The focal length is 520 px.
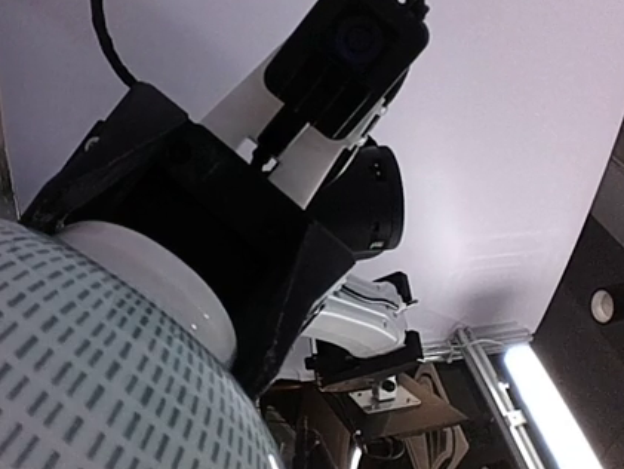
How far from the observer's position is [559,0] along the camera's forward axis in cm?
62.9

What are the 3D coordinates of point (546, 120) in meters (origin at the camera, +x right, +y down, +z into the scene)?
(0.365, -0.167, 0.744)

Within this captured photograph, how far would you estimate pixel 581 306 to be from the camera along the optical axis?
10.456 ft

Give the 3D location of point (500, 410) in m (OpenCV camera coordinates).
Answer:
(0.330, 0.307, 0.844)

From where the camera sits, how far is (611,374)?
296.0 centimetres

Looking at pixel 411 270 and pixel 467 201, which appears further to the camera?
pixel 411 270

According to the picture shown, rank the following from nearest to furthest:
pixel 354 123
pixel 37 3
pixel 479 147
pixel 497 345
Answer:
pixel 354 123
pixel 37 3
pixel 479 147
pixel 497 345

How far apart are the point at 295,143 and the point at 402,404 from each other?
0.887m

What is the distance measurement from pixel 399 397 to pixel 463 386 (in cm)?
12.7

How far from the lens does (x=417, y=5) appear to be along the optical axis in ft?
0.519

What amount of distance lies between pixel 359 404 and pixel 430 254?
0.335m

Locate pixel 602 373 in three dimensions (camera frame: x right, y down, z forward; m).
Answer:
(1.923, 0.933, 3.033)

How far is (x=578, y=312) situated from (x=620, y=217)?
0.777 m

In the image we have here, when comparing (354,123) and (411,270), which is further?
(411,270)

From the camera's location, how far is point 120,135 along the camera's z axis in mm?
141

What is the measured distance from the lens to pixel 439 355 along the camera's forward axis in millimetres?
991

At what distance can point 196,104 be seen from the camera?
0.611 metres

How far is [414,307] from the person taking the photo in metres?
0.927

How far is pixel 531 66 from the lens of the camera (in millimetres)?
683

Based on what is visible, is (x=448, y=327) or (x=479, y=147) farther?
(x=448, y=327)

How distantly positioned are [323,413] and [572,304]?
2.908m

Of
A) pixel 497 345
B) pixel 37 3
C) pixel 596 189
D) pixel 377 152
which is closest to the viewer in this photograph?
pixel 377 152

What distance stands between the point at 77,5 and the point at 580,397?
369.6 cm
